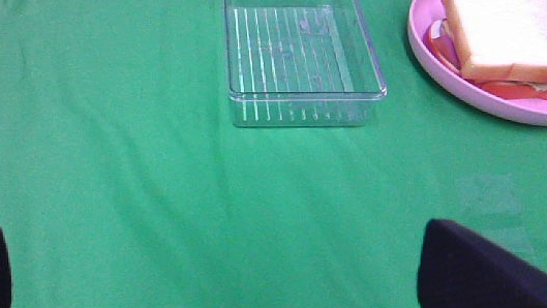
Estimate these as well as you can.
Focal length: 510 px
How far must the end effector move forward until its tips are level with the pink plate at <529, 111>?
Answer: about 31.4 centimeters
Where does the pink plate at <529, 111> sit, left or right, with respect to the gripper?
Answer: right
